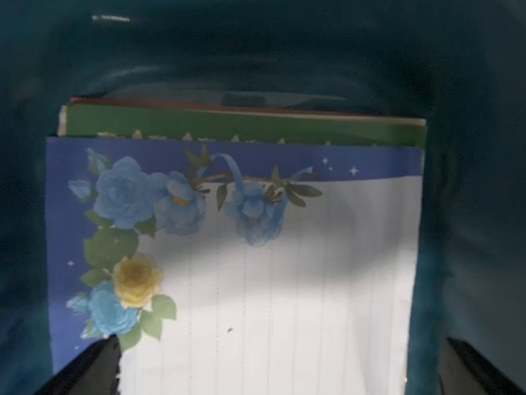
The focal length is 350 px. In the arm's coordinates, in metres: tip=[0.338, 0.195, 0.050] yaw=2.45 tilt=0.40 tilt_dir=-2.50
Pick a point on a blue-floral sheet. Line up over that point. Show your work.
Blue-floral sheet: pixel (274, 288)
Where the gripper would land: (276, 299)
Gap right in the image ≈ -0.001 m
Gap up in the image ≈ 0.004 m
Image right, in the arm's axes = (cos(yaw), sin(yaw)) = (cos(2.45), sin(2.45)) = (-0.770, 0.638)
Image up, in the arm's axes = (-sin(yaw), cos(yaw)) = (-0.638, -0.770)
Move = gap right * image right + gap up * image up = -0.001 * (-0.770, 0.638) + 0.004 * (-0.638, -0.770) = (-0.002, -0.004) m
Goal = tip + move = (0.338, 0.195) + (-0.002, -0.004) = (0.336, 0.191) m
Length of the move = sqrt((-0.002)^2 + (-0.004)^2) = 0.004 m
Lined up before the move (within 0.02 m)? 0.004 < 0.02, so yes
